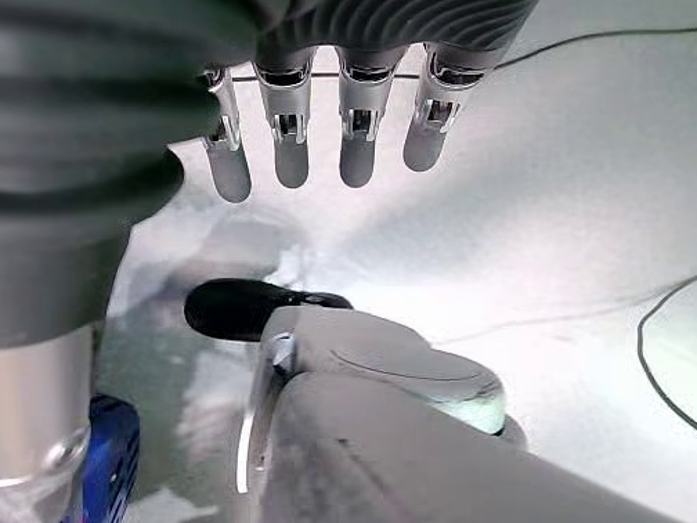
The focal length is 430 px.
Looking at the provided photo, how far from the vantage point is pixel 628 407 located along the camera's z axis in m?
0.606

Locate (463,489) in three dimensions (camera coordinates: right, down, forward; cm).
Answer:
(2.5, 4.9, 9.6)

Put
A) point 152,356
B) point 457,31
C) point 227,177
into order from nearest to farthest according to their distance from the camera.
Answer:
point 457,31
point 227,177
point 152,356

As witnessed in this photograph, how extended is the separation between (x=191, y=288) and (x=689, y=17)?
751 mm

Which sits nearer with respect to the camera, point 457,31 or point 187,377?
point 457,31

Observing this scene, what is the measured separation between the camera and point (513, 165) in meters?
0.597

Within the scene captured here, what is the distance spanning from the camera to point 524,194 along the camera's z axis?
598 mm

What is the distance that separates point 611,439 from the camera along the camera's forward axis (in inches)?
23.60

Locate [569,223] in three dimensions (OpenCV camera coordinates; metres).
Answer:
(0.286, -0.049, 0.604)

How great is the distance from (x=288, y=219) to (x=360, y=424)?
444mm

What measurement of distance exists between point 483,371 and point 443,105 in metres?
0.108

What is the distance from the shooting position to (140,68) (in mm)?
41

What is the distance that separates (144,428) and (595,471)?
0.580 meters

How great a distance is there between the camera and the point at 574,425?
0.592 meters

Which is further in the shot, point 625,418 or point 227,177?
point 625,418

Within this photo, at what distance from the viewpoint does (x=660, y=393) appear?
0.607 meters

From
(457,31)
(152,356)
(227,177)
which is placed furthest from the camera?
(152,356)

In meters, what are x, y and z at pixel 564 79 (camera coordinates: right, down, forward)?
(0.279, -0.237, 0.610)

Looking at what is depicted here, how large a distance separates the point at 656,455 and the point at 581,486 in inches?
25.82

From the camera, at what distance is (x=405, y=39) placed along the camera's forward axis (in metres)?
0.085

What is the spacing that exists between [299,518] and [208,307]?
41.5cm

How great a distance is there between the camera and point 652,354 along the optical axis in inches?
24.03
